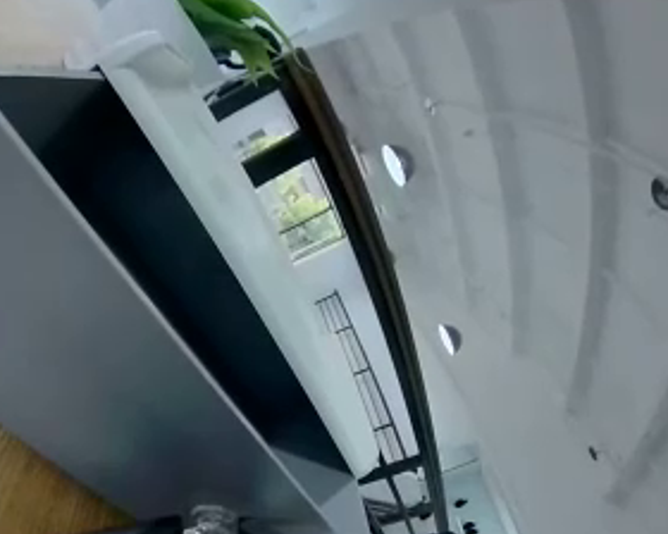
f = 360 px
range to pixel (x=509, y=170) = 4.69m
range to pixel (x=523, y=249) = 5.08m
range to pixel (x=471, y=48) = 4.19m
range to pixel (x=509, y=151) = 4.53m
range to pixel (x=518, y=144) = 4.34m
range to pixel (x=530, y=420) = 5.67m
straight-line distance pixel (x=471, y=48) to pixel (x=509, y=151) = 1.25m
